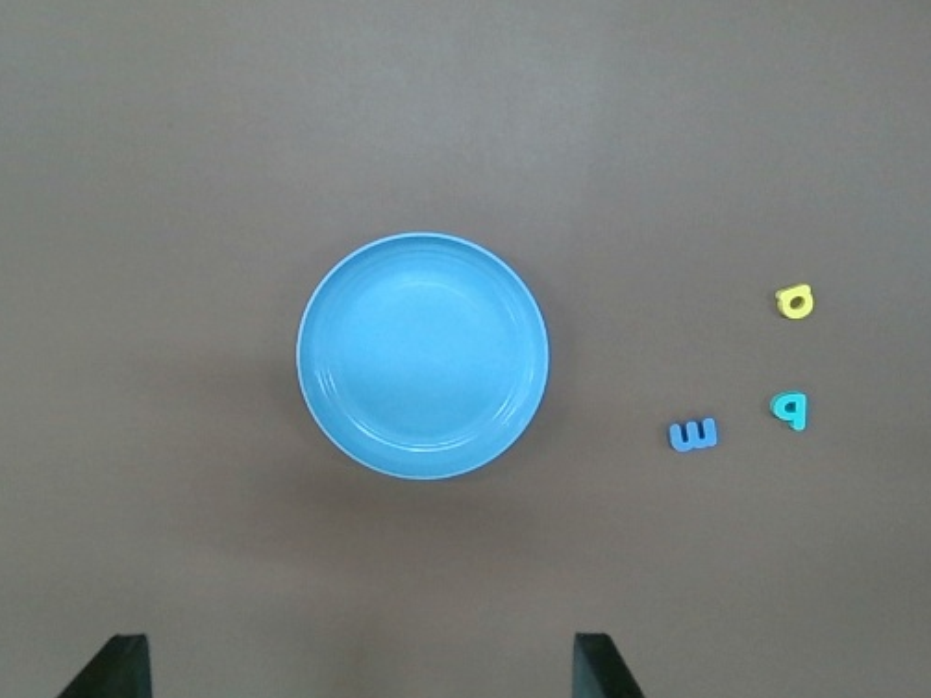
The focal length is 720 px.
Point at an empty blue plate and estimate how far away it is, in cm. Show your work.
Location: (422, 356)
Edges: (297, 357), (548, 357)
Size in the image = 548 - 297 = 251 px
True size ~ 19.8 cm
Distance = focal length * true size / size in the image = 720 * 19.8 / 251 = 56.8 cm
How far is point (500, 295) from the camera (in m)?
0.565
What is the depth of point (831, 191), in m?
0.548
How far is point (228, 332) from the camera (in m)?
0.594
